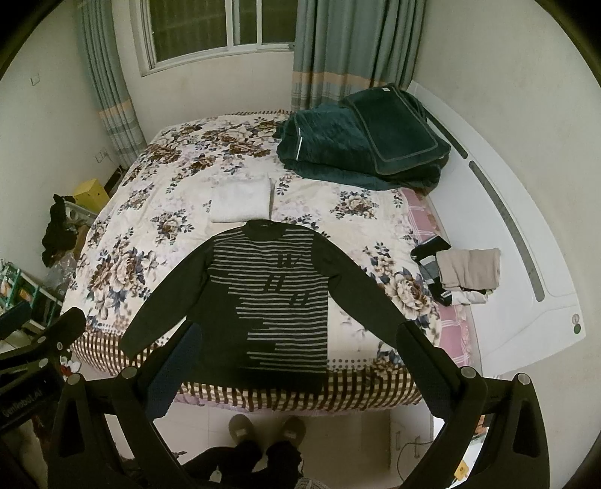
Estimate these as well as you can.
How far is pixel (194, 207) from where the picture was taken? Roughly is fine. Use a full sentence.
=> In this image, the depth of pixel (194, 207) is roughly 97 centimeters.
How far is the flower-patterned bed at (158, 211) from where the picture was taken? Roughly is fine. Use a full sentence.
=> The camera is separated from the flower-patterned bed at (158, 211) by 95 centimeters.
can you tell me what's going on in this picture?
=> a dark striped sweater is laid out on a floral-covered bed, with folded clothes and a green blanket around it and a person's feet at the bottom.
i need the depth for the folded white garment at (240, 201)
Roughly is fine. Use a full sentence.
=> The z-distance from the camera to the folded white garment at (240, 201) is 93 centimeters.
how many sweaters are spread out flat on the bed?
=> there is one sweater spread out flat.
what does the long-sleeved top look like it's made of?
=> knitted fabric
